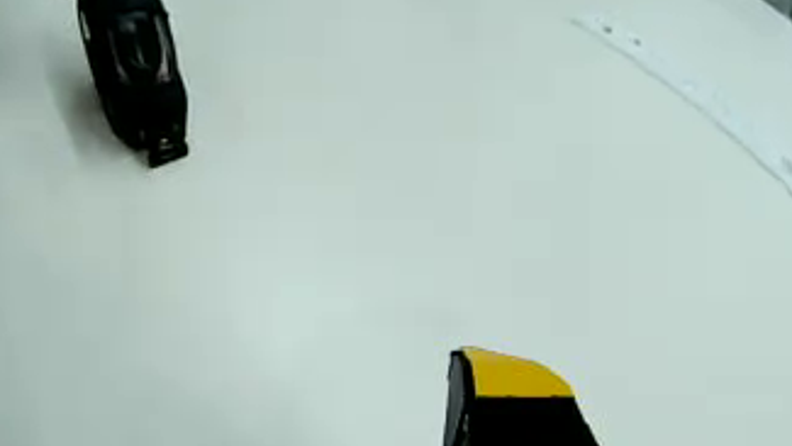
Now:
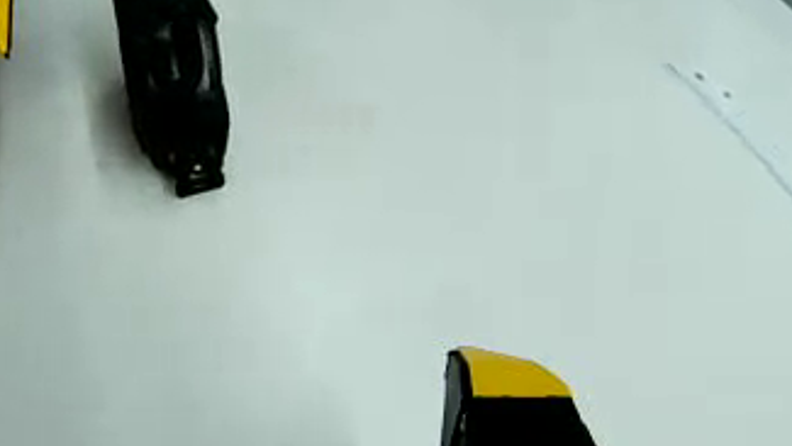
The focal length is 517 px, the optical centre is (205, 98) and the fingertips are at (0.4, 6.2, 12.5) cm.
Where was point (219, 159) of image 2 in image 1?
[182, 132]
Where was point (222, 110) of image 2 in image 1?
[181, 91]
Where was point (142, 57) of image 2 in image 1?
[111, 49]
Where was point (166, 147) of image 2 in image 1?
[136, 126]
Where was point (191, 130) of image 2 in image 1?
[156, 111]
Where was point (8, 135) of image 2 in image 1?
out of view
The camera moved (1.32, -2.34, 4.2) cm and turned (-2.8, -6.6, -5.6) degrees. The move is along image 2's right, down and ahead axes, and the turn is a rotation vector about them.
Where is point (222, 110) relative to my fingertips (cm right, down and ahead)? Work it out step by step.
Same point in image 1: (181, 91)
Lens distortion: small
Corrected for the turn = (181, 91) rotated by (2.8, 6.6, 5.6) degrees = (243, 66)
Parallax in y = 66 − 110 = -44 px
Pixels from centre = 66 − 98 = -32 px
Depth = (focal length × move down − pixels from centre × move ahead) ÷ parallax = (517 × (-2.34) − (-32) × 4.2) ÷ (-44) = (-1209.78 − (-134.4)) ÷ (-44) = -1075.38 ÷ (-44) = 24.4 cm
Right of the camera = (x − centre x) × depth ÷ focal length = (222 − 205) × 24.4 ÷ 517 = 0.8 cm
Down from the camera = (y − centre y) × depth ÷ focal length = (110 − 98) × 24.4 ÷ 517 = 0.6 cm
From the fingertips = (right, down, depth) − fingertips = (0.8, 0.6, 24.4) − (0.4, 6.2, 12.5) = (0.4, -5.6, 11.9) cm
Between the fingers? no
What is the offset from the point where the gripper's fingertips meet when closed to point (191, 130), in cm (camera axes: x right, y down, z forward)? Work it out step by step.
Same point in image 1: (156, 111)
Lens distortion: small
Corrected for the turn = (156, 111) rotated by (2.8, 6.6, 5.6) degrees = (216, 84)
Parallax in y = 84 − 130 = -46 px
Pixels from centre = 84 − 98 = -14 px
Depth = (focal length × move down − pixels from centre × move ahead) ÷ parallax = (517 × (-2.34) − (-14) × 4.2) ÷ (-46) = (-1209.78 − (-58.8)) ÷ (-46) = -1150.98 ÷ (-46) = 25.0 cm
Right of the camera = (x − centre x) × depth ÷ focal length = (191 − 205) × 25.0 ÷ 517 = -0.7 cm
Down from the camera = (y − centre y) × depth ÷ focal length = (130 − 98) × 25.0 ÷ 517 = 1.5 cm
From the fingertips = (right, down, depth) − fingertips = (-0.7, 1.5, 25.0) − (0.4, 6.2, 12.5) = (-1.1, -4.7, 12.5) cm
Between the fingers? no
